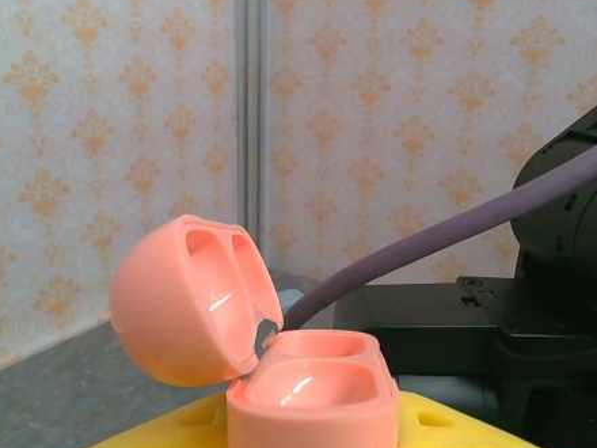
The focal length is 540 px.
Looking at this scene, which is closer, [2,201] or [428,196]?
[2,201]

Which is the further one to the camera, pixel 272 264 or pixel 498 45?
pixel 272 264

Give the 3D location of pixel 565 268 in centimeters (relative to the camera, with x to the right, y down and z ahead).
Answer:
(9.5, 1.6, 18.8)

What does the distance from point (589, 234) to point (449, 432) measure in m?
0.12

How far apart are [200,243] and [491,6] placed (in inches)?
26.31

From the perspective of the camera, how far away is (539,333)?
171 mm

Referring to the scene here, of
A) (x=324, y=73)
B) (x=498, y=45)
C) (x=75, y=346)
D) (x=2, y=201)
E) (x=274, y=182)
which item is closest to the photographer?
(x=2, y=201)

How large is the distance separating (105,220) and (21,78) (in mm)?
193

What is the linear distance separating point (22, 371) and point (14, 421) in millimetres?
86

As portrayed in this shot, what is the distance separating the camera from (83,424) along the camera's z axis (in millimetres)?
465

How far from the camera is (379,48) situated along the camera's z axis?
728 millimetres

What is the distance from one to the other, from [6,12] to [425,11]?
0.48 meters

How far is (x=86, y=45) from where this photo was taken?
2.002ft

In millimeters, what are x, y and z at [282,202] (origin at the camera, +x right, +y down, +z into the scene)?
(-25, -34, 871)

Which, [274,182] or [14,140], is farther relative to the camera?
[274,182]

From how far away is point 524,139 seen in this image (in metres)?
0.65

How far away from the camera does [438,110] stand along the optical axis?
0.70m

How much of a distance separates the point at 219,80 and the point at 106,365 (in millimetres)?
443

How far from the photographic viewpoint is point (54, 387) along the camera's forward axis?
0.52 m

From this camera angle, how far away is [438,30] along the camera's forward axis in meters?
0.68

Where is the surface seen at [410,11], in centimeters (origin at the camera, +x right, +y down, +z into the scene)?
(14.7, -27.8, 69.4)

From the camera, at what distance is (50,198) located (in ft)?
1.99

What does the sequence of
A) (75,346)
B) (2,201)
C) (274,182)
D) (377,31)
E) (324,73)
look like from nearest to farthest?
(2,201) → (75,346) → (377,31) → (324,73) → (274,182)
